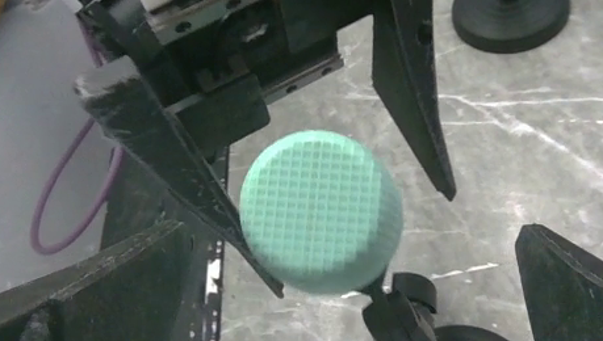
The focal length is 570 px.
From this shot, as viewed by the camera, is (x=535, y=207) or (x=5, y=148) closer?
(x=535, y=207)

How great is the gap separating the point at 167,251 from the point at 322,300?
0.304 m

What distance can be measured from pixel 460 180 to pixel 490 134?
0.050 metres

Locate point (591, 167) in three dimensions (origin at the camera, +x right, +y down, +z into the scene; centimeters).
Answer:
(22.0, -0.2, 40.9)

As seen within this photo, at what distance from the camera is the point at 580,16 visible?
490 mm

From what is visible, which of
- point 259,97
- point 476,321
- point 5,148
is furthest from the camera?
point 5,148

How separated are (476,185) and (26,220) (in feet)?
1.417

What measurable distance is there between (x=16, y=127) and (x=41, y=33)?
163 millimetres

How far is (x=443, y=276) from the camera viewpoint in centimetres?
40.6

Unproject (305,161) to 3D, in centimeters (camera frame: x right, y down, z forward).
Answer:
(0.1, -0.2, 13.6)

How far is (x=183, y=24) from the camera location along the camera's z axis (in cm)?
21.0

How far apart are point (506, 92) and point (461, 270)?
168 mm

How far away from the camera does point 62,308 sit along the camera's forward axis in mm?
96

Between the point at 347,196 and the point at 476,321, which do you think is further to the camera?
the point at 476,321

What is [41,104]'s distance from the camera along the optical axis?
0.690 metres

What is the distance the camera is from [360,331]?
40.7cm

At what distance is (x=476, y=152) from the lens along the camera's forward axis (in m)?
0.452

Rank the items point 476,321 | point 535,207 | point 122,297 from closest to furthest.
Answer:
point 122,297 → point 476,321 → point 535,207

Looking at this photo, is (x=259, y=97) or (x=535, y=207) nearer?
(x=259, y=97)

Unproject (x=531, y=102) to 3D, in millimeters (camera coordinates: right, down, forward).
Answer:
(193, -57, 458)

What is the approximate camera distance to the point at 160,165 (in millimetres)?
222

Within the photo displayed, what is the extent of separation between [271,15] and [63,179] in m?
0.433

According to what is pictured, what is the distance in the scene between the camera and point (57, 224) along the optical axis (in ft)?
1.873
